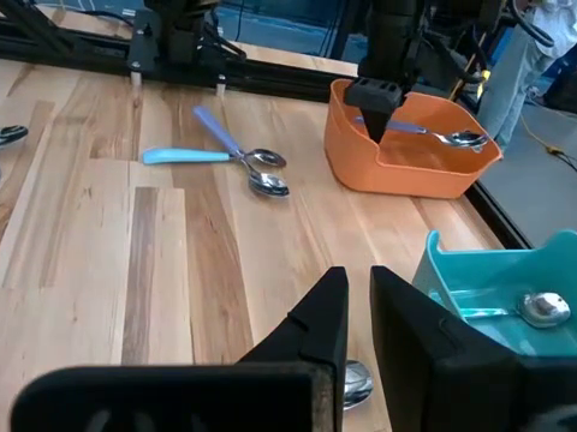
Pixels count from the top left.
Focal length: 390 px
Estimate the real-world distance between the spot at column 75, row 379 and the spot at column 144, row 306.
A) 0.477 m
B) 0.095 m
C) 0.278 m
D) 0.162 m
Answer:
C) 0.278 m
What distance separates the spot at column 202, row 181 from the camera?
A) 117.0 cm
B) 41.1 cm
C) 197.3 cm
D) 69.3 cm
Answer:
B) 41.1 cm
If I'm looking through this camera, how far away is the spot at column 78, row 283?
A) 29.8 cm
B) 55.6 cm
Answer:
A) 29.8 cm
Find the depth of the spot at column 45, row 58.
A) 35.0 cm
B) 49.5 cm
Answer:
B) 49.5 cm
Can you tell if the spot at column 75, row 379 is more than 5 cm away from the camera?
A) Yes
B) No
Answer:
B) No
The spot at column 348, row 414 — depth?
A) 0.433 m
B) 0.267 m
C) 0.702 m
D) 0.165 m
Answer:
B) 0.267 m
